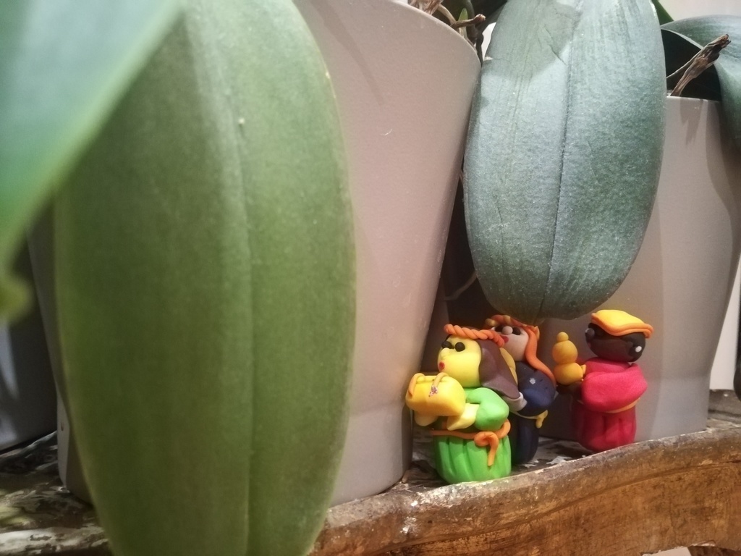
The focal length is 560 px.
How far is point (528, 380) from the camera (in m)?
0.17
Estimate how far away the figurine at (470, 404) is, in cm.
16.8
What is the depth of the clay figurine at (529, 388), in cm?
18.4
